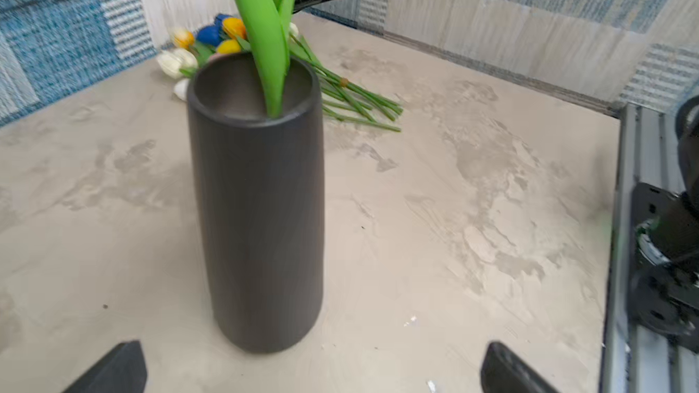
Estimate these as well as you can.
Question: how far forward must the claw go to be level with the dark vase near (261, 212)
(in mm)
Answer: 95

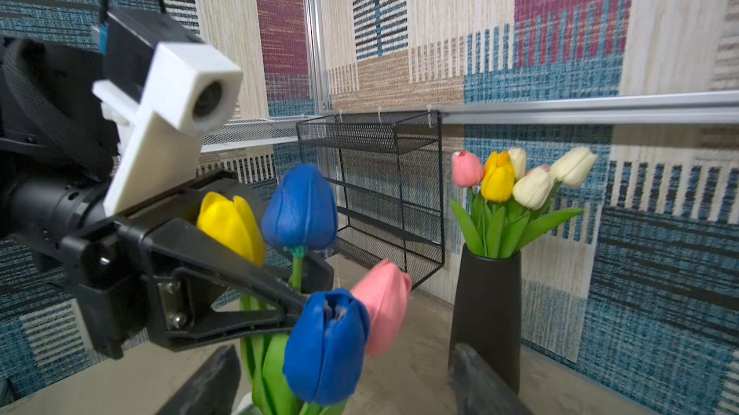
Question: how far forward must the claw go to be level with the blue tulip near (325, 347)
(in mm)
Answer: 13

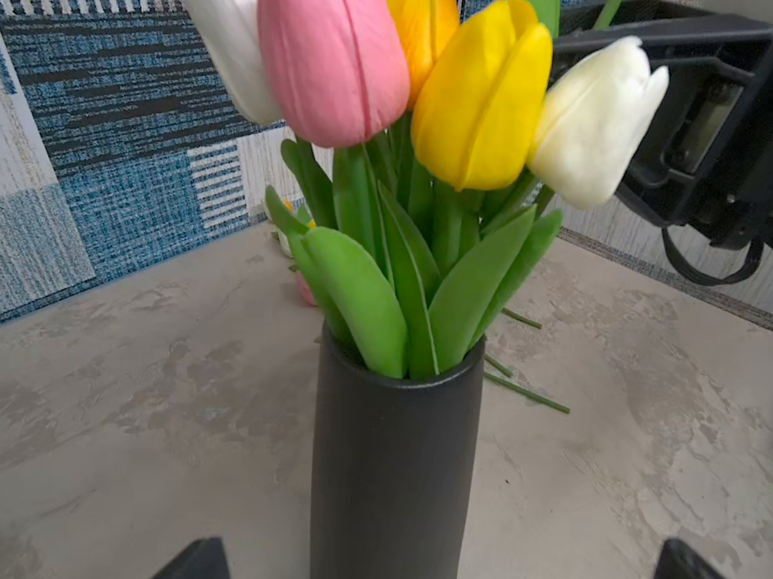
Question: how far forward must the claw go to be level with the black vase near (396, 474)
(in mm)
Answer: 80

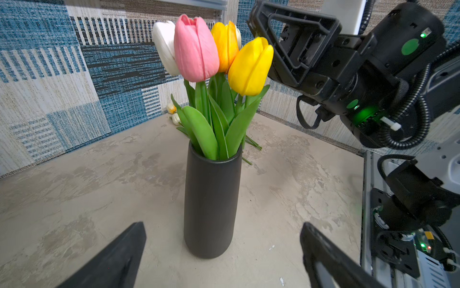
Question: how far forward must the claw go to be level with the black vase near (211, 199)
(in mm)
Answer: 93

